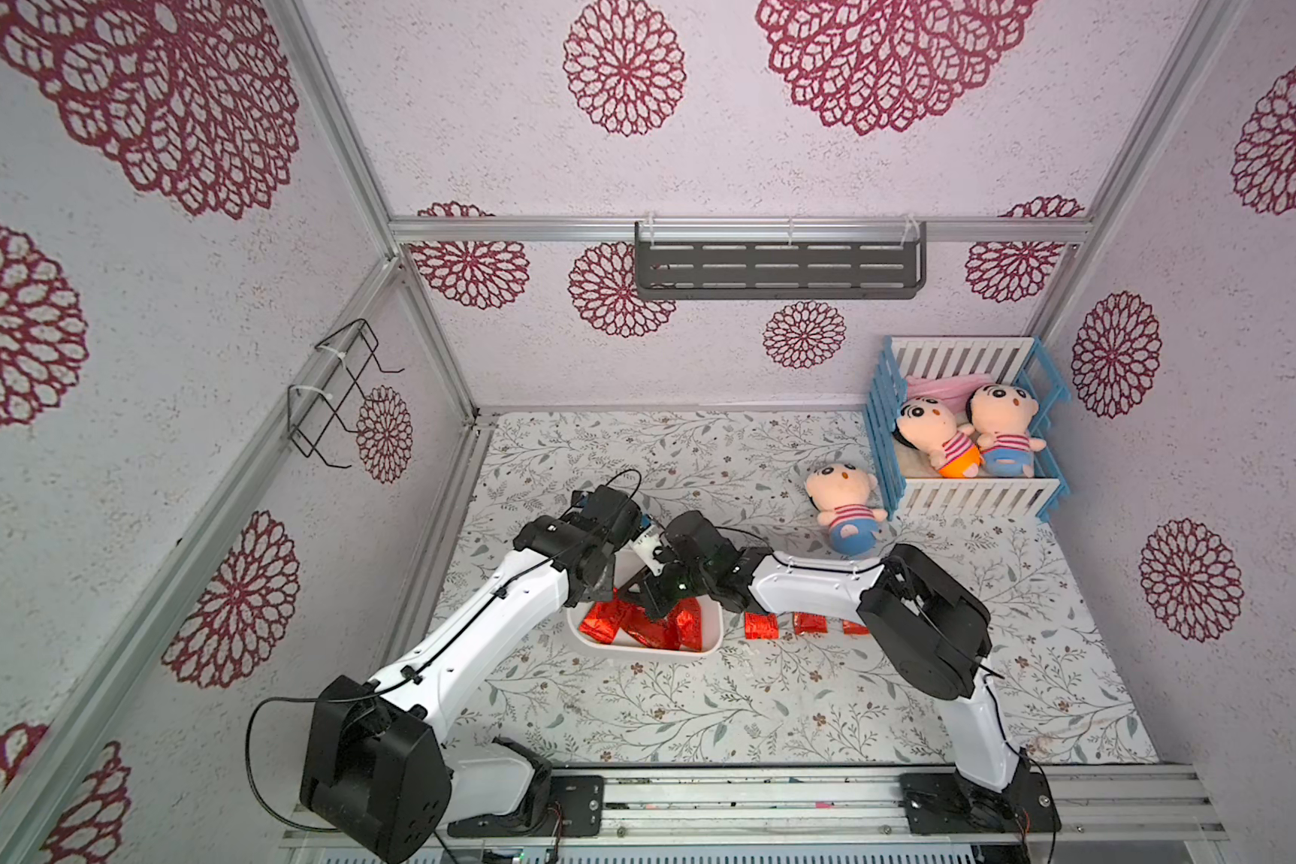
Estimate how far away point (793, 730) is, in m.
0.82
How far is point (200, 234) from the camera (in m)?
0.62
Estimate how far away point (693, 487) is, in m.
1.11
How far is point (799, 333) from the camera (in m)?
1.15
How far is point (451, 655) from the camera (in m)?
0.46
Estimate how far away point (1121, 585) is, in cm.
91.7
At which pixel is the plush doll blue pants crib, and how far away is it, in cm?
(1004, 414), 101.7 cm
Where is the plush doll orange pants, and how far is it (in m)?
(928, 424), 1.035 m
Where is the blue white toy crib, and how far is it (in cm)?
(957, 427), 104.6 cm
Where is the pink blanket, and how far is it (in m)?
(957, 391), 1.122 m
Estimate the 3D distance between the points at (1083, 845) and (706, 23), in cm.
119.4
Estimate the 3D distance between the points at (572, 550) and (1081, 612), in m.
0.86
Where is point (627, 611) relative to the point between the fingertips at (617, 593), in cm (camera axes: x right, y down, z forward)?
1.9, 2.4, -1.4
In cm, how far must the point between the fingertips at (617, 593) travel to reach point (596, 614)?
4.8
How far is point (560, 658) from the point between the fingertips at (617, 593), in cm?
14.2
